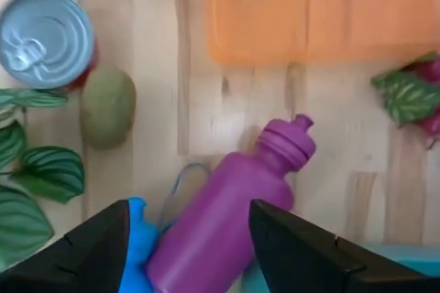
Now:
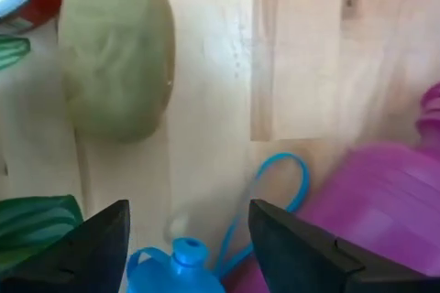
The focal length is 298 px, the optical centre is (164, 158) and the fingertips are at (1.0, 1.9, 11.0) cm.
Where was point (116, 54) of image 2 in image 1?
[106, 104]
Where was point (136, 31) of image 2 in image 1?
[115, 94]
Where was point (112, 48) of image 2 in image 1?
[105, 101]
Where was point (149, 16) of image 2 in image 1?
[122, 88]
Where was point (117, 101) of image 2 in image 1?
[105, 124]
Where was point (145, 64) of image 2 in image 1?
[119, 109]
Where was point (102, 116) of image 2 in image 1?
[98, 131]
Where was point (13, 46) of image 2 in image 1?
[61, 98]
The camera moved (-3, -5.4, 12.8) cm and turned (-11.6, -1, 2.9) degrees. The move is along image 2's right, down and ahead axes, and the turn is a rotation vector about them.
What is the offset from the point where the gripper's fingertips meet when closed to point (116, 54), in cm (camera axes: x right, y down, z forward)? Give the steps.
Same point in image 1: (106, 104)
Lens distortion: small
With the camera's turn undone = (106, 104) rotated by (11.6, 1, -2.9) degrees = (104, 42)
Disparity in x = 104 - 116 = -12 px
Pixels from centre = 104 - 164 = -60 px
Depth = (focal length * move right - pixels from centre * move ahead) / disparity = (298 * (-3) - (-60) * 12.8) / (-12) = (-894 - (-768)) / (-12) = -126 / (-12) = 10.5 cm
Right of the camera = (x - centre x) * depth / focal length = (116 - 164) * 10.5 / 298 = -1.7 cm
Down from the camera = (y - centre y) * depth / focal length = (54 - 158) * 10.5 / 298 = -3.7 cm
From the fingertips = (right, down, depth) - fingertips = (-1.7, -3.7, 10.5) - (1.0, 1.9, 11.0) = (-2.7, -5.6, -0.5) cm
Between the fingers? no
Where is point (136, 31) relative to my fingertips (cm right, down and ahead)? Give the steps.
Same point in image 1: (115, 94)
Lens distortion: small
With the camera's turn undone = (115, 94) rotated by (11.6, 1, -2.9) degrees = (112, 30)
Disparity in x = 112 - 136 = -24 px
Pixels from centre = 112 - 164 = -52 px
Depth = (focal length * move right - pixels from centre * move ahead) / disparity = (298 * (-3) - (-52) * 12.8) / (-24) = (-894 - (-665.6)) / (-24) = -228.4 / (-24) = 9.5 cm
Right of the camera = (x - centre x) * depth / focal length = (136 - 164) * 9.5 / 298 = -0.9 cm
Down from the camera = (y - centre y) * depth / focal length = (31 - 158) * 9.5 / 298 = -4.0 cm
From the fingertips = (right, down, depth) - fingertips = (-0.9, -4.0, 9.5) - (1.0, 1.9, 11.0) = (-1.9, -5.9, -1.5) cm
Between the fingers? no
